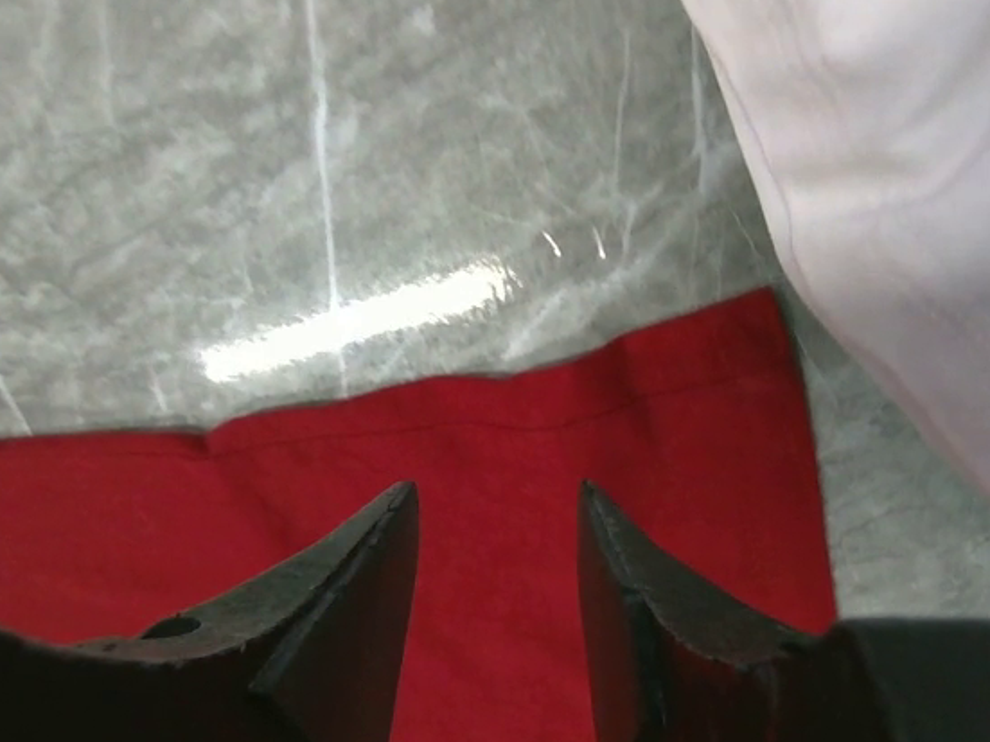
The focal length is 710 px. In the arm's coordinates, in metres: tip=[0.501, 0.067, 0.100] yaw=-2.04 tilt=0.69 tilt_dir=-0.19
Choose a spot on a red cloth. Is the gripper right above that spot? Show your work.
Red cloth: pixel (83, 534)
Where the gripper would land: (559, 420)
Error right in the picture ≈ -0.191 m
Error up in the picture ≈ -0.055 m
Picture right, in the arm's axes = (cos(yaw), sin(yaw)) = (cos(-2.04), sin(-2.04)) = (-0.452, -0.892)
Picture up, in the arm's axes = (-sin(yaw), cos(yaw)) = (0.892, -0.452)
Move = error right × picture right + error up × picture up = -0.191 × (-0.452, -0.892) + (-0.055) × (0.892, -0.452) = (0.037, 0.195) m
New position = tip + move = (0.501, 0.067) + (0.037, 0.195) = (0.538, 0.262) m
Distance to move = √(0.037² + 0.195²) = 0.198 m
Lined up (within 0.02 m)? 0.198 ≥ 0.02, so no
